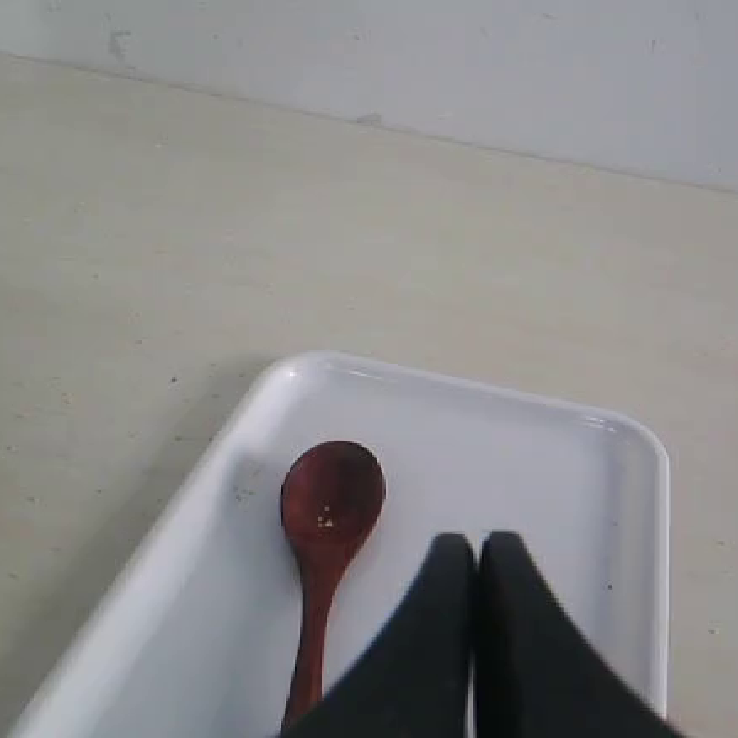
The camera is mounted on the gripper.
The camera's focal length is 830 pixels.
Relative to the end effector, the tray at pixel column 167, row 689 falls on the left.
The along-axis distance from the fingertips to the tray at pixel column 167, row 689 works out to 12.4 centimetres.
